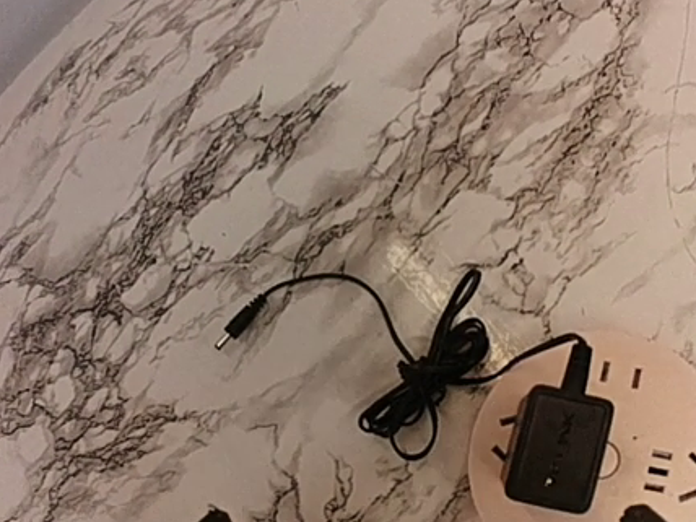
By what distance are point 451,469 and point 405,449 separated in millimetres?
22

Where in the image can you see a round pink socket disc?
(670,514)

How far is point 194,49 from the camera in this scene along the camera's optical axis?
14.71 inches

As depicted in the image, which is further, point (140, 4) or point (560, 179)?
point (140, 4)

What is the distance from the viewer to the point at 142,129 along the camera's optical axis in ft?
1.186

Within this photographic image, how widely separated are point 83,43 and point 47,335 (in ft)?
0.887

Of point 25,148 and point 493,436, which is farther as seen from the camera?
point 25,148

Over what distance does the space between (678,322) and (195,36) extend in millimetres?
366

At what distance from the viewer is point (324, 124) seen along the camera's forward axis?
0.307m

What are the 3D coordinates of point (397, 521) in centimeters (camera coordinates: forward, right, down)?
(22.2, 1.9, 11.4)

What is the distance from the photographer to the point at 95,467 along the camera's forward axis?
0.284m

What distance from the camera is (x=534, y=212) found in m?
0.248

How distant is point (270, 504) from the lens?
9.60 inches

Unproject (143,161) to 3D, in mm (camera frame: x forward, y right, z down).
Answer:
(349, -138, -65)

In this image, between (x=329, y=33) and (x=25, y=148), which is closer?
(x=329, y=33)

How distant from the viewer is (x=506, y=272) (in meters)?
0.244

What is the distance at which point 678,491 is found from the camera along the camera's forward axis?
0.535ft

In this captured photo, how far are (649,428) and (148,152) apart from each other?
0.330 metres

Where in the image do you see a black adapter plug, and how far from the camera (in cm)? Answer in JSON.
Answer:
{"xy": [561, 449], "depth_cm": 14.1}
